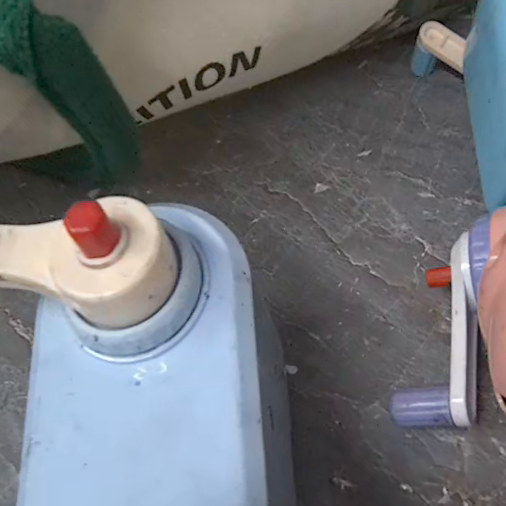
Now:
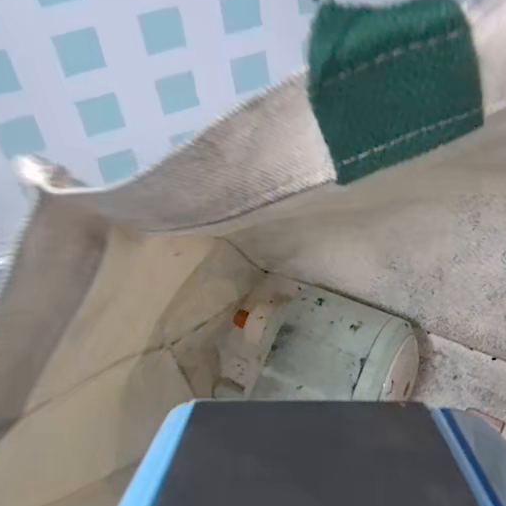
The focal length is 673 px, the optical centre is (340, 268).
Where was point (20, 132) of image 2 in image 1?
out of view
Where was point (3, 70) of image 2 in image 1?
out of view
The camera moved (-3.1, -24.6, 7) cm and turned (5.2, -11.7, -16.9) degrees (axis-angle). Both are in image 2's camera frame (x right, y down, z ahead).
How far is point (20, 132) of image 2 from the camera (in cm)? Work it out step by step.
In image 1: out of view, so can't triangulate
Estimated depth ≈ 48.9 cm
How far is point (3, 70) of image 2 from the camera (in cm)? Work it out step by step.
In image 1: out of view, so can't triangulate
Estimated depth ≈ 46.0 cm
